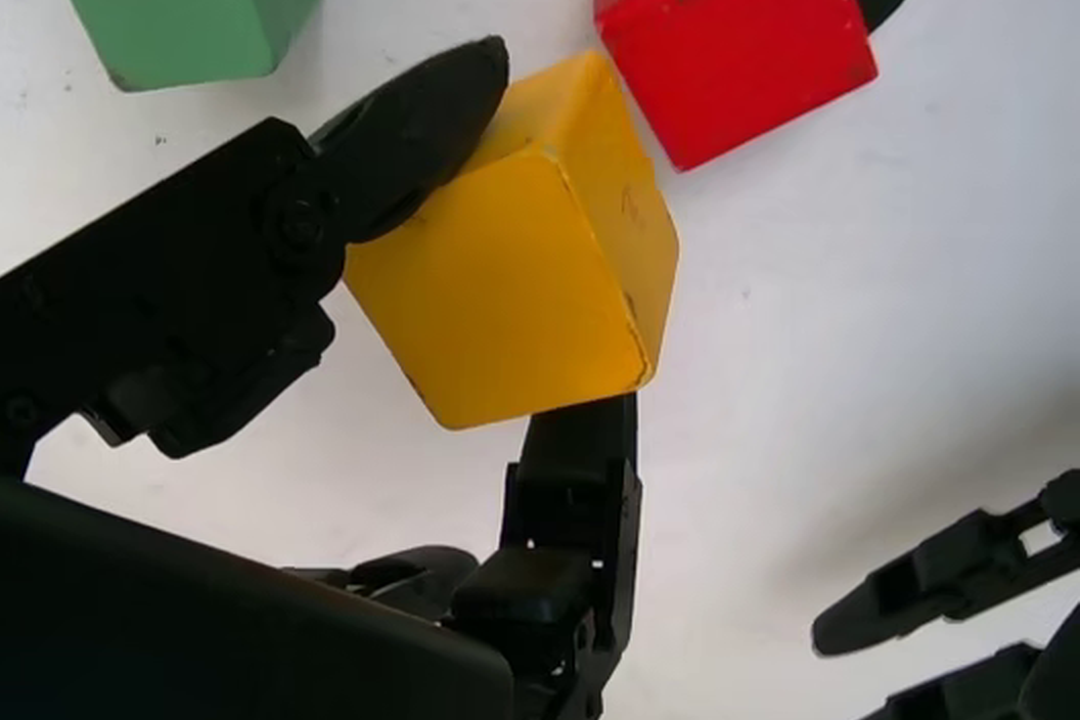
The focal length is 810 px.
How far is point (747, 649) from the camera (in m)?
0.50
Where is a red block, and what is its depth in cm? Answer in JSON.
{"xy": [727, 48], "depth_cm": 18.2}
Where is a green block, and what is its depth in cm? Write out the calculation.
Pixel: (168, 23)
Edges: (84, 25), (301, 25)
Apparent size = 301 - 84 = 217 px
Real size ≈ 5.3 cm
Depth = focal length · real size / apparent size = 810 · 5.3 / 217 = 19.8 cm
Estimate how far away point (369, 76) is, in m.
0.25
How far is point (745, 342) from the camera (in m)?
0.31
